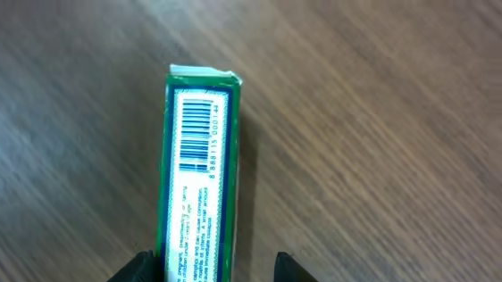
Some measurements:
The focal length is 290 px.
Question: As viewed from the wrist camera, by how much is the green packet above or below the gripper's line? Tell me briefly.
Answer: Moving 3.5 cm up aligns it.

Question: L/R offset to the green packet from the tips? Tell me briefly.
Answer: It's 0.4 cm to the left.

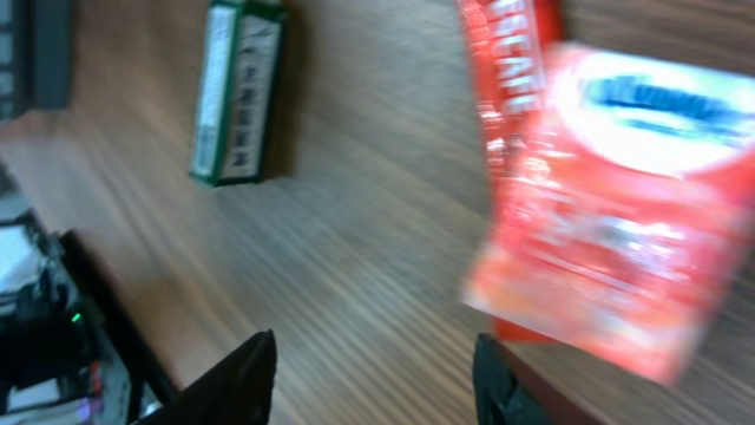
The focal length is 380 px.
Question: As viewed from the wrist camera, by how much is the green packet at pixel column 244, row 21 above or below the gripper's line? Tell me briefly.
Answer: Moving 7.8 cm up aligns it.

Question: L/R offset to the red-and-white Kleenex tissue pack at pixel column 617, row 243 from the tips? Tell me briefly.
Answer: It's 5.7 cm to the right.

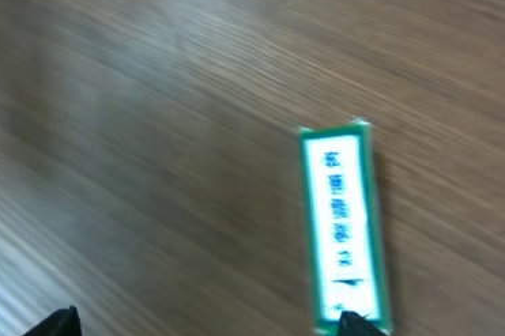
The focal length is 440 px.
Question: L/R offset to the green packet at pixel column 349, row 271 from the tips? Tell me briefly.
Answer: It's 6.4 cm to the right.

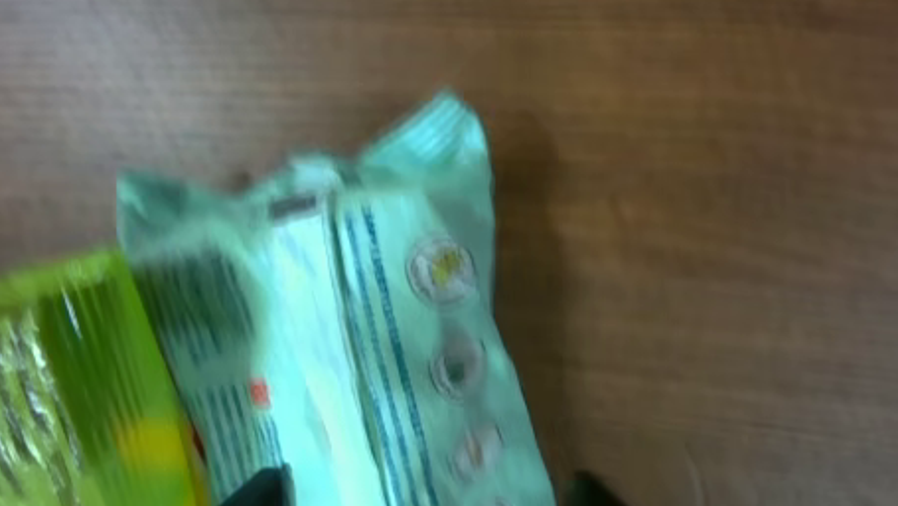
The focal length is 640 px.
Question: L/R offset to the white-teal pack from the tips? Tell me briefly.
Answer: It's 0.8 cm to the left.

